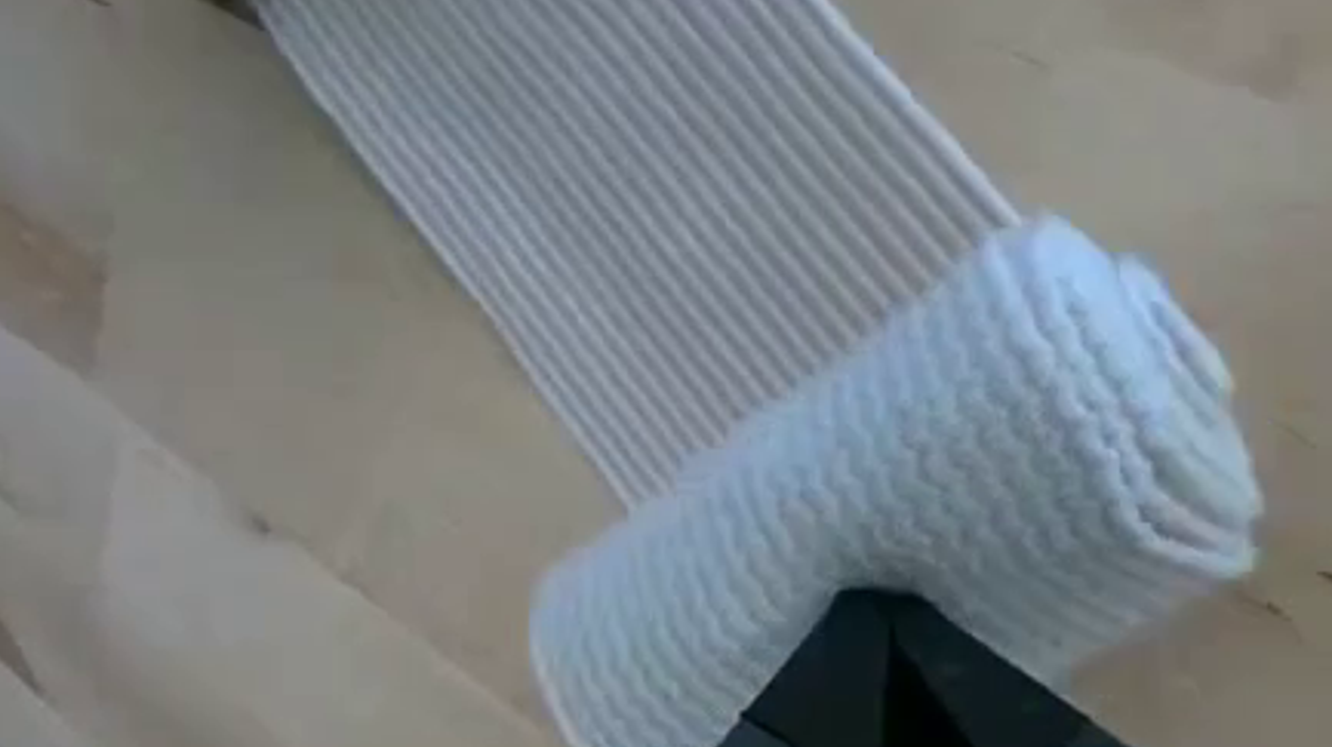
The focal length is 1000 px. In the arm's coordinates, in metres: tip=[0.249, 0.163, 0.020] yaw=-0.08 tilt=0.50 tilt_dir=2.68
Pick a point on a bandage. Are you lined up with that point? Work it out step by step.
Bandage: pixel (976, 478)
Where the gripper would land: (971, 563)
Error right in the picture ≈ 0.009 m
Error up in the picture ≈ 0.018 m
Picture right, in the arm's axes = (cos(yaw), sin(yaw)) = (cos(-0.08), sin(-0.08)) = (0.997, -0.080)
Picture up, in the arm's axes = (-sin(yaw), cos(yaw)) = (0.080, 0.997)
Move = error right × picture right + error up × picture up = 0.009 × (0.997, -0.080) + 0.018 × (0.080, 0.997) = (0.010, 0.017) m
New position = tip + move = (0.249, 0.163) + (0.010, 0.017) = (0.259, 0.180) m
Distance to move = √(0.010² + 0.017²) = 0.01972 m
Lined up (within 0.02 m)? 0.01972 < 0.02, so yes
